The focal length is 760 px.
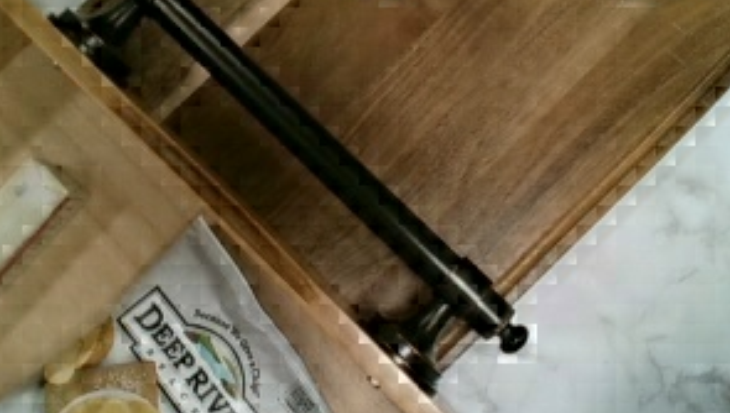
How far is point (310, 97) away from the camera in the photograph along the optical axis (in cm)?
45.6

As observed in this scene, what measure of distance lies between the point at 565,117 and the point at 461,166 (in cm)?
6.8

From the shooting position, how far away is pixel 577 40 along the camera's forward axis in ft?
1.485

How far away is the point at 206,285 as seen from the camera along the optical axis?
40.8cm

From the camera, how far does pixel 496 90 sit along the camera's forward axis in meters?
0.452

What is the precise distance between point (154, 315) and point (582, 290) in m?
0.243

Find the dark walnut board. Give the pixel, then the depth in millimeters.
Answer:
(515,100), 451 millimeters

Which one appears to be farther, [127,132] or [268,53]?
[268,53]

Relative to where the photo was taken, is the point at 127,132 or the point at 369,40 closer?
the point at 127,132

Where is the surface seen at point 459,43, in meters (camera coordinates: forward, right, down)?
(0.455, 0.056, -0.098)

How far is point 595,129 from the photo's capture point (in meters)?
0.448

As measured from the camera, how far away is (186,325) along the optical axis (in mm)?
402

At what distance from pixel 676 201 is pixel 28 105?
38.5cm

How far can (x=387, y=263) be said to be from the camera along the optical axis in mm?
443

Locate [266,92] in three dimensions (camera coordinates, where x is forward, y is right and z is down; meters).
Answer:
(0.385, -0.050, -0.058)

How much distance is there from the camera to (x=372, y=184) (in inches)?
15.00

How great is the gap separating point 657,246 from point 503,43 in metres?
0.150

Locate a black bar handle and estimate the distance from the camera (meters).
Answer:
[308,137], 0.382 meters
